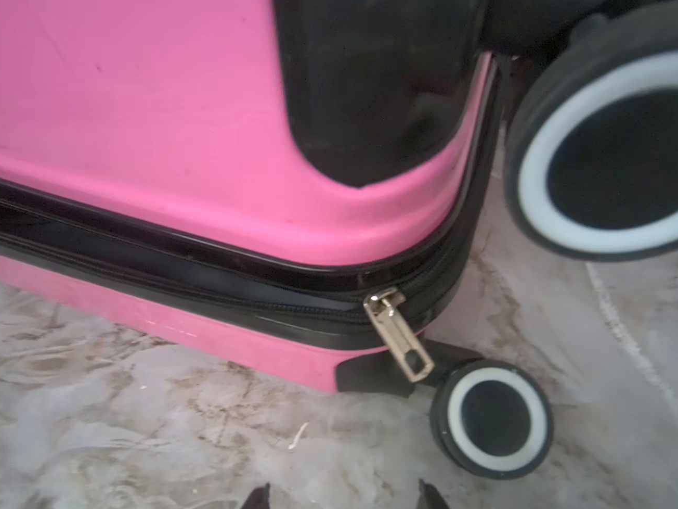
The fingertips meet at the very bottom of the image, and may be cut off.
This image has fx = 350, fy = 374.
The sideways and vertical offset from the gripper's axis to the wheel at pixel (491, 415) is 74 millimetres to the right and 38 millimetres down.
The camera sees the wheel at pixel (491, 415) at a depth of 177 millimetres.
